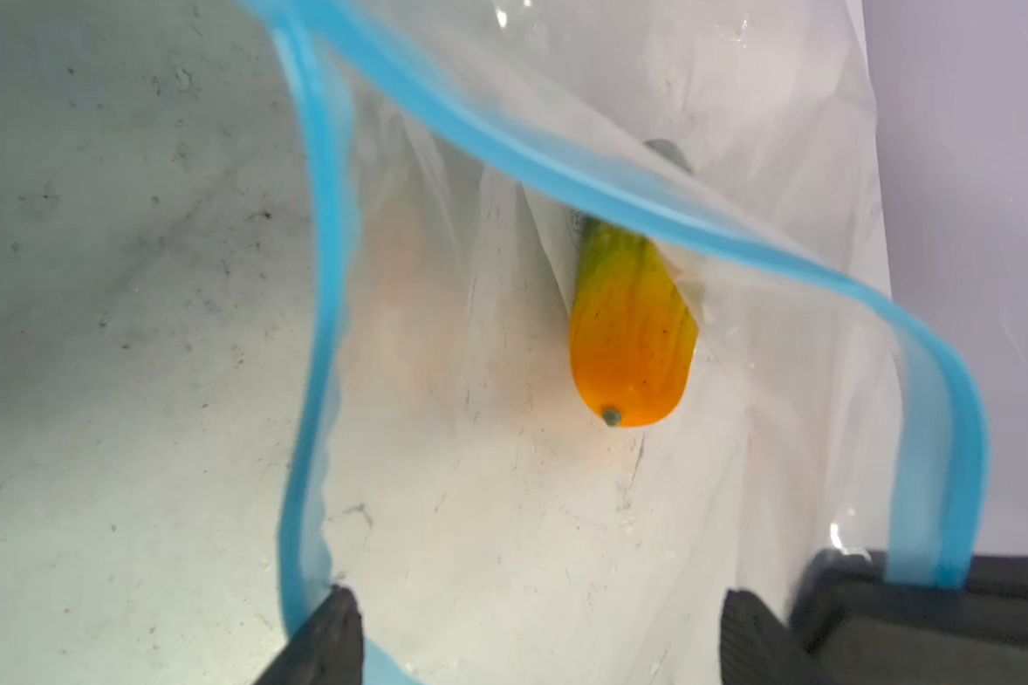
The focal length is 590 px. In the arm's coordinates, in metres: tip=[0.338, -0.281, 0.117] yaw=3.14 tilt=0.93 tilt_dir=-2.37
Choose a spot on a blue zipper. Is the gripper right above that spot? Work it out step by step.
Blue zipper: pixel (323, 284)
Where the gripper would land: (297, 523)
Offset right in the image ~ 0.002 m
Offset up in the image ~ 0.063 m
Image right, in the arm's axes = (cos(yaw), sin(yaw)) = (cos(3.14), sin(3.14)) = (-1.000, 0.002)
Image up, in the arm's axes = (-sin(yaw), cos(yaw)) = (-0.002, -1.000)
Move = offset right * image right + offset up * image up = 0.002 * (-1.000, 0.002) + 0.063 * (-0.002, -1.000) = (-0.002, -0.063) m
Target = tip + move = (0.338, -0.281) + (-0.002, -0.063) = (0.336, -0.344) m
Length of the move = sqrt((-0.002)**2 + (-0.063)**2) = 0.063 m
Lined up (within 0.02 m)? 0.063 >= 0.02, so no
